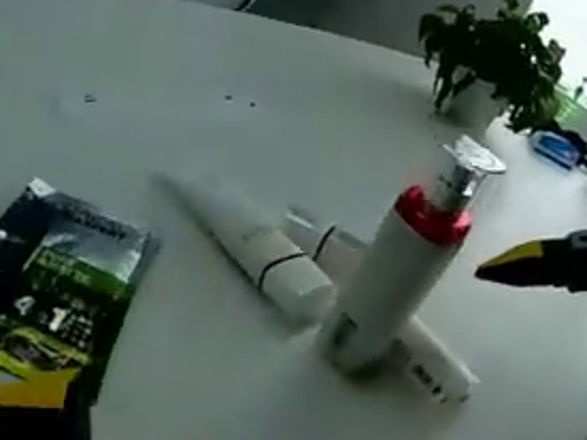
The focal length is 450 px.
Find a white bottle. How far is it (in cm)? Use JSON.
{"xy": [428, 222], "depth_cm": 23.1}
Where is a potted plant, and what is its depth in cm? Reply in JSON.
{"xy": [494, 60], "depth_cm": 92.4}
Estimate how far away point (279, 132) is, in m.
0.572
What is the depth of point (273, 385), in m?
0.249
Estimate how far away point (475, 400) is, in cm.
30.0
